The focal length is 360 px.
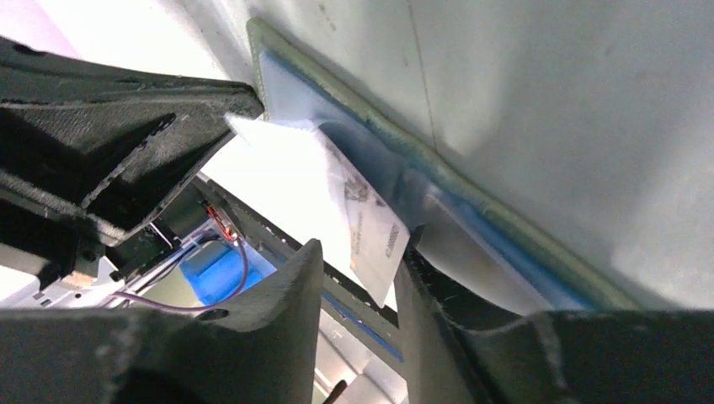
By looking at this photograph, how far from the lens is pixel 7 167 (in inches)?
4.69

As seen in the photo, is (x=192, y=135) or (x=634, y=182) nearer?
(x=634, y=182)

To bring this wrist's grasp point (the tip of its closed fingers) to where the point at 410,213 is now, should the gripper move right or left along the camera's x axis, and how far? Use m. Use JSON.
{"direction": "right", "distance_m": 0.018}

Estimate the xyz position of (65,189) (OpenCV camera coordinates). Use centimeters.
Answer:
(-11.0, -0.5, 13.3)

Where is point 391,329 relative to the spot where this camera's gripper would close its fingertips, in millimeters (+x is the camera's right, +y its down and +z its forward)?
(24, 75, 115)

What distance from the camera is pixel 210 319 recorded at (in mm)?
68

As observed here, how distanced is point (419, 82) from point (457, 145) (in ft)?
0.06

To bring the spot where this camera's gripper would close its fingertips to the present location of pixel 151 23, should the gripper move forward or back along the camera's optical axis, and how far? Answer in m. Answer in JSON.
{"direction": "forward", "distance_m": 0.059}

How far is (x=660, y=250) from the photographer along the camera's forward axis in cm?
7.2

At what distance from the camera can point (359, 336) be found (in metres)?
0.35

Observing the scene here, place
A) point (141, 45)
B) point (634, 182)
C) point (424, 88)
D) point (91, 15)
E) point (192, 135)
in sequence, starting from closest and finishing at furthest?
point (634, 182) < point (424, 88) < point (192, 135) < point (141, 45) < point (91, 15)

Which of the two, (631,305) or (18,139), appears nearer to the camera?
(631,305)

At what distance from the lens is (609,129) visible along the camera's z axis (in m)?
0.06

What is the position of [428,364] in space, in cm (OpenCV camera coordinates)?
(1.5, 3.5, 7.9)

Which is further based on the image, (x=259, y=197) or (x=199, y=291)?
(x=199, y=291)

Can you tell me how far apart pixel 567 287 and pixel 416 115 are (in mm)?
59

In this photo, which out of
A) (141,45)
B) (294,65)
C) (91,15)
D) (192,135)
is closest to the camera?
(294,65)

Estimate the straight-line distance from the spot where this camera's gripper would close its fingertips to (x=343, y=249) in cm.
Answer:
8.0

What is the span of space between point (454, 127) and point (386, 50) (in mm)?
26

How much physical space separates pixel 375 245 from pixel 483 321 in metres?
0.08

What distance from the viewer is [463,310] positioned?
7.7 cm

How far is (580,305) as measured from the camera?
0.09 meters

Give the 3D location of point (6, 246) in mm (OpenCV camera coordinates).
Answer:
(-121, 14, 122)

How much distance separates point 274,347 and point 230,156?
242 millimetres

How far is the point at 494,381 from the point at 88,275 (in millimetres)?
151

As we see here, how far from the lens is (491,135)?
8.4cm

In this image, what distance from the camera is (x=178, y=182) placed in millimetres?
158
